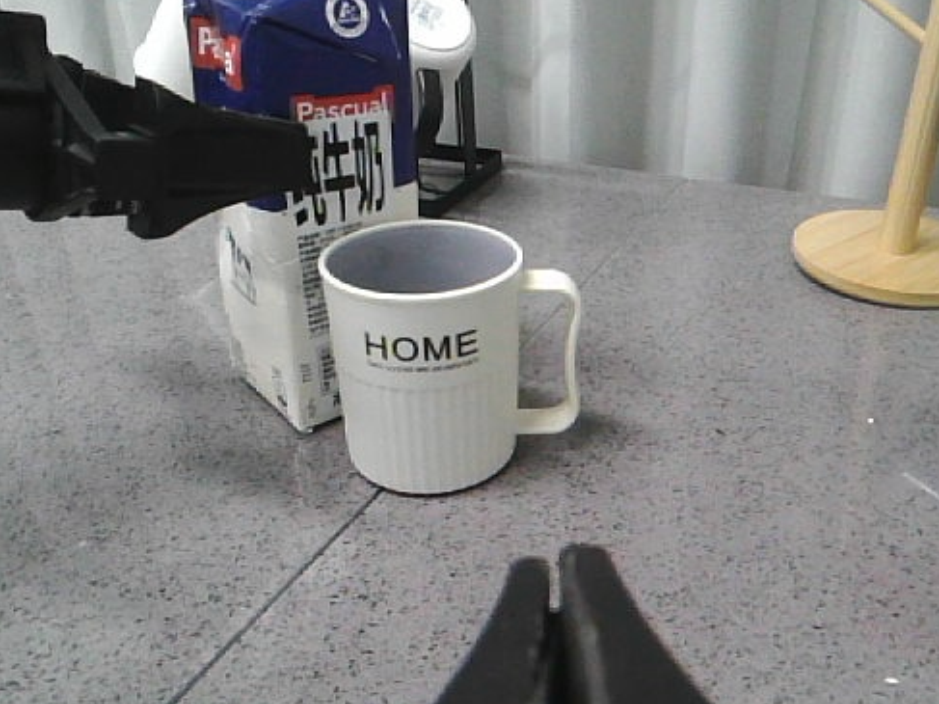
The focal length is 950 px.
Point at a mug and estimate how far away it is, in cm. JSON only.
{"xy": [440, 355], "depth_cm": 36.8}
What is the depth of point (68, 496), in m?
0.404
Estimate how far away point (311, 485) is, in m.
0.411
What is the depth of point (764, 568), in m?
0.368
